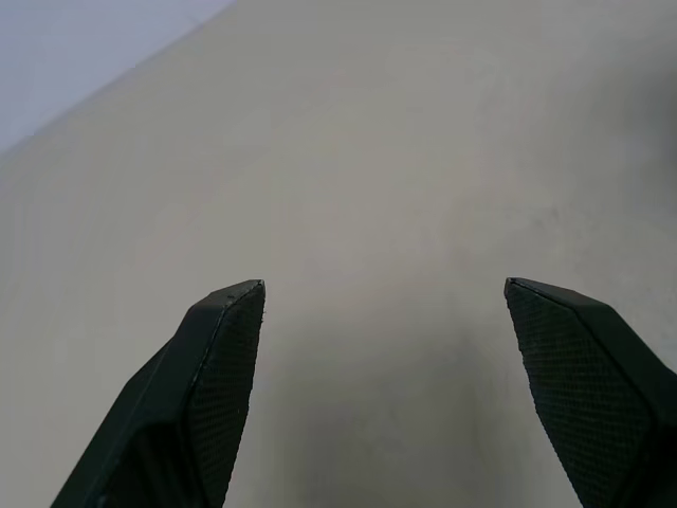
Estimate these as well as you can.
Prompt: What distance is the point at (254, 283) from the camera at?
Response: 9.8 cm

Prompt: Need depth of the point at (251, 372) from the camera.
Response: 9.0 cm

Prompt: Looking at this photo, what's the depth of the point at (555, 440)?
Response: 8.1 cm

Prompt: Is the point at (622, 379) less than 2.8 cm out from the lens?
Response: nope

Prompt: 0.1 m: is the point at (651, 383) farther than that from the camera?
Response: nope

